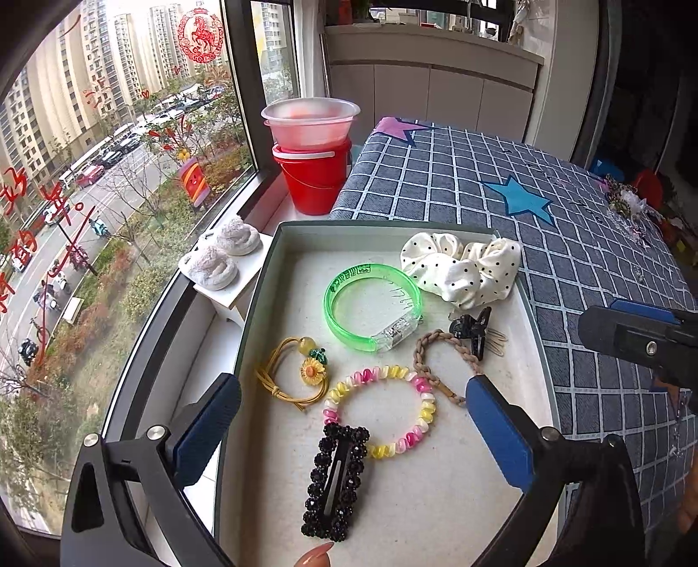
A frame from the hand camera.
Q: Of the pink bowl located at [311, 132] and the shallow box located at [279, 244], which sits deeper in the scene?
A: the pink bowl
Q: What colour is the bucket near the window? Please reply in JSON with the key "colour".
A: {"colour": "red"}
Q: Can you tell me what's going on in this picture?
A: A shallow tray of hair accessories and bracelets sits beside a window overlooking a street, with a table covered in a checked cloth next to it and black and blue gripper jaws in the foreground.
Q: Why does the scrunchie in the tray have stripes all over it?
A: The scrunchie isn't striped; it has dark dots on a pale fabric.
